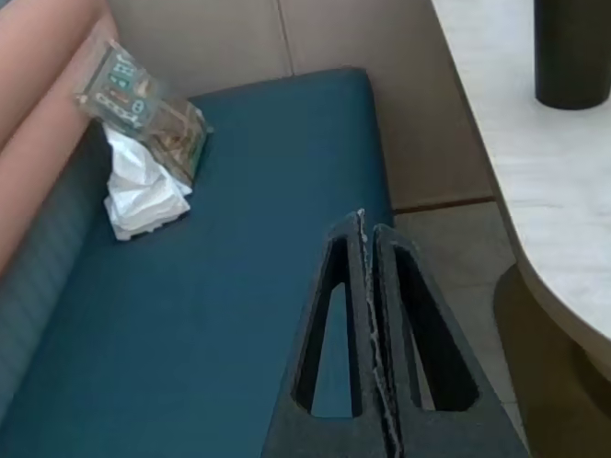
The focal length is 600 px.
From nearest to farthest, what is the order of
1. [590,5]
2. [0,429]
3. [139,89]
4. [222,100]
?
[590,5], [0,429], [139,89], [222,100]

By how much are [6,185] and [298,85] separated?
2.328 feet

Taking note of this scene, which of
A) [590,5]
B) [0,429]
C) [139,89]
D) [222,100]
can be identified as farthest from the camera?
[222,100]

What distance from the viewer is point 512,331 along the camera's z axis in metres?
1.183

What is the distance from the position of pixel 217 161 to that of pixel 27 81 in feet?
1.204

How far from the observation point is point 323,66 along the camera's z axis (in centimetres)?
141.9

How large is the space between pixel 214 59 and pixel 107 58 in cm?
39.6

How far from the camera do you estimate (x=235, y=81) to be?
1430 millimetres

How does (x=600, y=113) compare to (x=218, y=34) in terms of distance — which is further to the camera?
(x=218, y=34)

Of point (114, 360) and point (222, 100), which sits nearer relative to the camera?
point (114, 360)

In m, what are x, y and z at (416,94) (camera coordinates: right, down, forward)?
(0.266, -0.322, 1.465)

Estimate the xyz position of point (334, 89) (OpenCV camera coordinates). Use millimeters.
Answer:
(60, -287, 1267)

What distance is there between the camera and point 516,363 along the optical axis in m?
1.119

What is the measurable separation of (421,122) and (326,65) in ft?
0.929

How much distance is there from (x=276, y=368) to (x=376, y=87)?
922 millimetres

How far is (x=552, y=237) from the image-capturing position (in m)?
0.389

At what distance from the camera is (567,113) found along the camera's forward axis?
0.508 meters

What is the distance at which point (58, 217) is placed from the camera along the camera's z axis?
36.36 inches

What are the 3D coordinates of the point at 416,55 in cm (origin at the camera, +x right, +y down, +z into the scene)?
(25.4, -39.6, 140.3)

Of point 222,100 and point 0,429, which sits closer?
point 0,429

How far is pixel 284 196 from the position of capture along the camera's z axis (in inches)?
38.82

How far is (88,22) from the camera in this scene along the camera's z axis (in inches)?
41.48

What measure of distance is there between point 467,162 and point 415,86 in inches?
10.38
